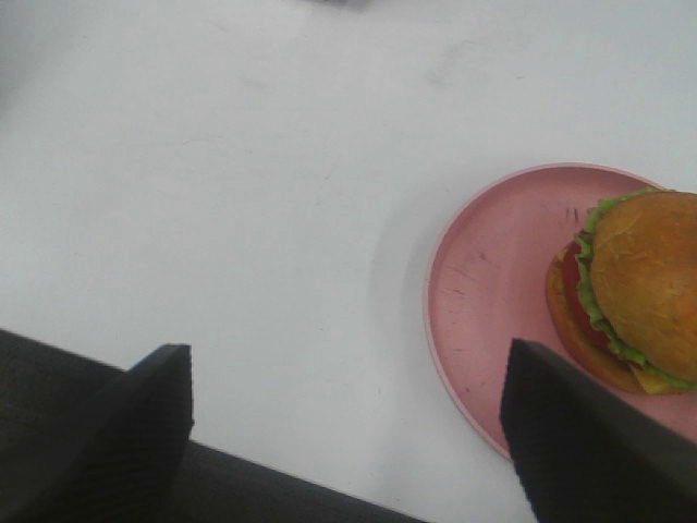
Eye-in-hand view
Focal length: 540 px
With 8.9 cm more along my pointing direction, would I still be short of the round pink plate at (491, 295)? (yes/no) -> Yes
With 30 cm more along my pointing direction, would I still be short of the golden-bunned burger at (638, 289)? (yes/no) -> No
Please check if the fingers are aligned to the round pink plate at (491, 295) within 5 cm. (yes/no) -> No
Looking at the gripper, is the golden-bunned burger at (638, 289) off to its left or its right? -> Right.
